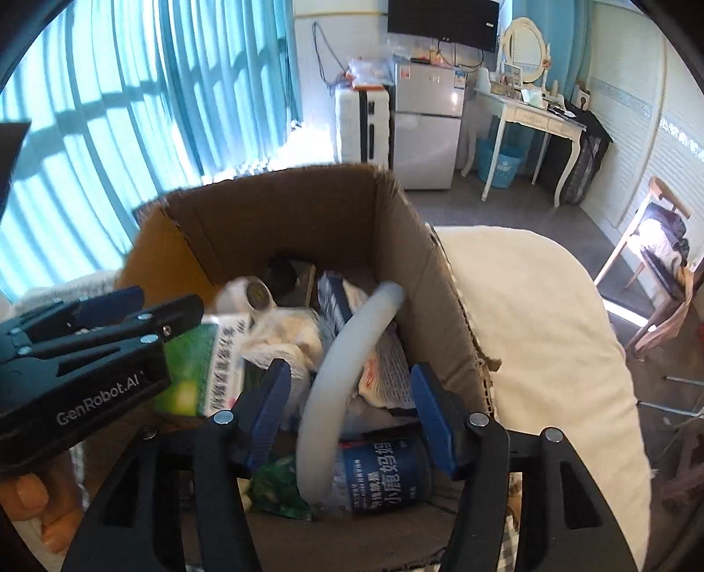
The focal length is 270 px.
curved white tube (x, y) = (335, 374)
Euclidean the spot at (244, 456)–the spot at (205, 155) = 2.18 meters
